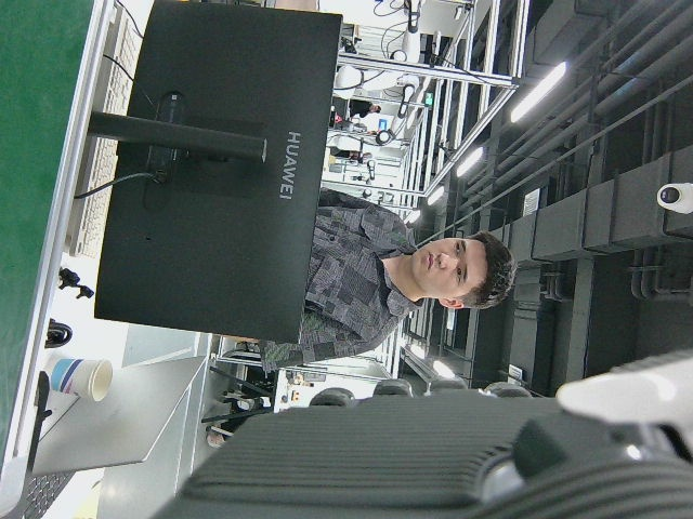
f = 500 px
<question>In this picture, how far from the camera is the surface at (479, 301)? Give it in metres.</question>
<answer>1.152 m</answer>
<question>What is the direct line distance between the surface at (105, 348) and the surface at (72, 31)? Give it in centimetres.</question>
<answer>78.4 cm</answer>
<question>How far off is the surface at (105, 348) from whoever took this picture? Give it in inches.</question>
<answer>39.1 in</answer>
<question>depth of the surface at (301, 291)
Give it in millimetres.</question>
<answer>808 mm</answer>
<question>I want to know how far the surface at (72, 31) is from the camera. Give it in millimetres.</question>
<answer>342 mm</answer>
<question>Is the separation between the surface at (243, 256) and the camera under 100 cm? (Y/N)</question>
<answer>Y</answer>
